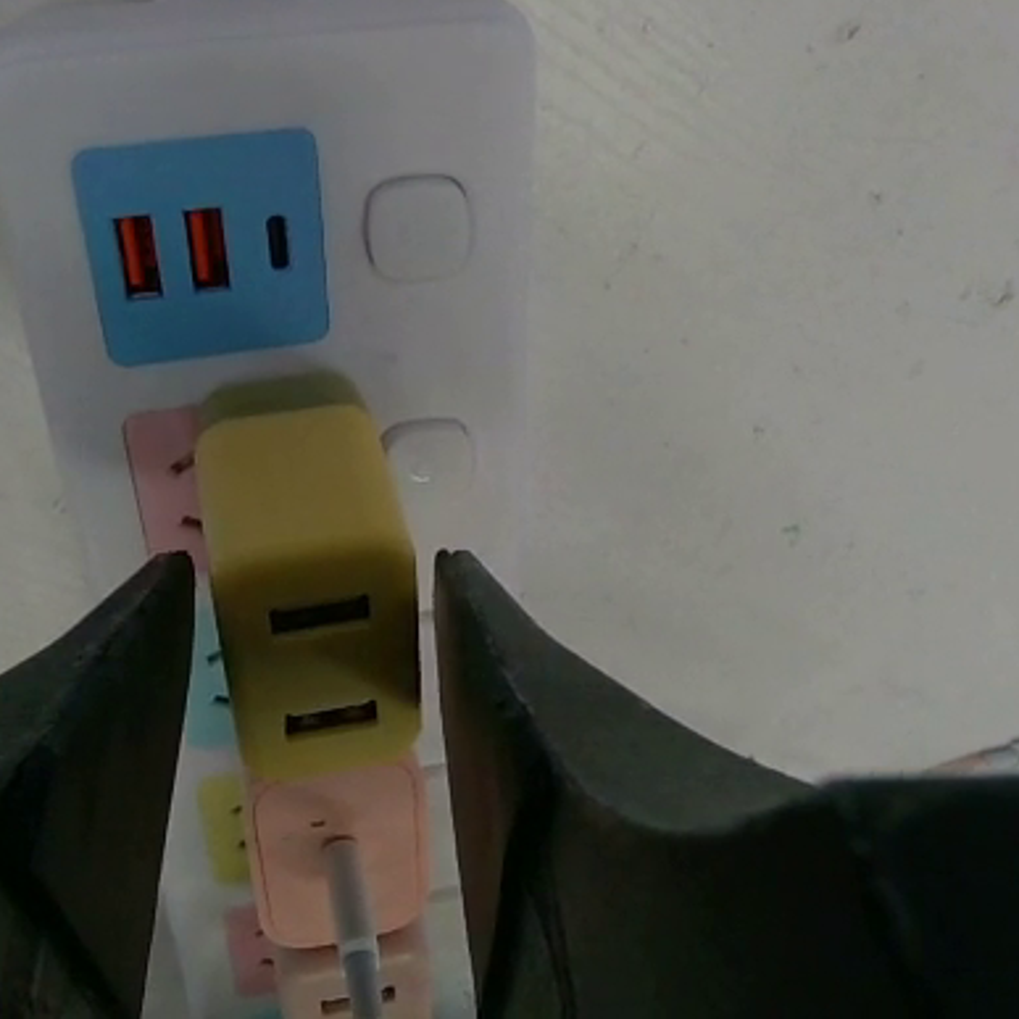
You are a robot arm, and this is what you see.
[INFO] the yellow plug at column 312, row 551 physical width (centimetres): 2.6
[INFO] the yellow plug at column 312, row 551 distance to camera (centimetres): 12.8
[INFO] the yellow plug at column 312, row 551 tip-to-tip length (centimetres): 5.6
